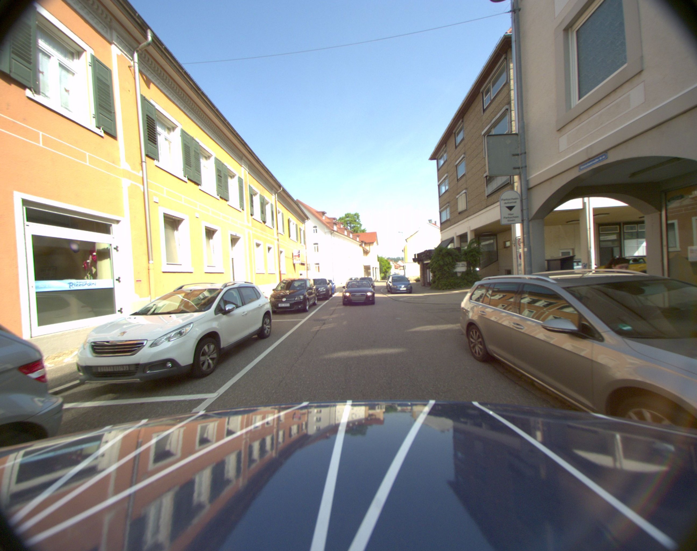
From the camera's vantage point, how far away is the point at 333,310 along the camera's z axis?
12664 millimetres

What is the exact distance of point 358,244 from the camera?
179 feet

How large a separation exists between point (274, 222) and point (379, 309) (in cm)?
1071

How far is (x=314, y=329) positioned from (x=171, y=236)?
5.82m

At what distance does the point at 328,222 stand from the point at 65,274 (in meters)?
34.9

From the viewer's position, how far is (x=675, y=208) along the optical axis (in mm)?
5574

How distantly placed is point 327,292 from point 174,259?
9693 millimetres

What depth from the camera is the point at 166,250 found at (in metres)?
8.06

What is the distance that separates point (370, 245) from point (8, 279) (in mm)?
58729

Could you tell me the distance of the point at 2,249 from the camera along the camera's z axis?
13.5 ft

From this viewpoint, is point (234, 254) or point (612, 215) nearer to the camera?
point (234, 254)

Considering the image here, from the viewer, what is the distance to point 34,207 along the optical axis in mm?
4548

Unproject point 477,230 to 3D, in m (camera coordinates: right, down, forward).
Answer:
(10.64, -3.95, 20.48)

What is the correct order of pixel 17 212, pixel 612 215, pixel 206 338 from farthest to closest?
1. pixel 612 215
2. pixel 17 212
3. pixel 206 338

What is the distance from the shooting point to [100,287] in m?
5.73

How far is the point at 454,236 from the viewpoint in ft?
79.5

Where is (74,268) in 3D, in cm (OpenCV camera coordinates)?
(-705, -25, 627)

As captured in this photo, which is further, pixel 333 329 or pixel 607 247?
pixel 607 247

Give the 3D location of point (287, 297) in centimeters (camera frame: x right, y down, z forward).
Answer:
(-277, 84, 1077)

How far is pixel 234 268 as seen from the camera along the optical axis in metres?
12.7

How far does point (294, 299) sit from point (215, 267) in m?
3.61

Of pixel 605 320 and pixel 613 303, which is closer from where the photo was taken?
pixel 613 303

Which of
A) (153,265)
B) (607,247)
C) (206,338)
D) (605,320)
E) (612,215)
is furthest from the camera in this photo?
(607,247)
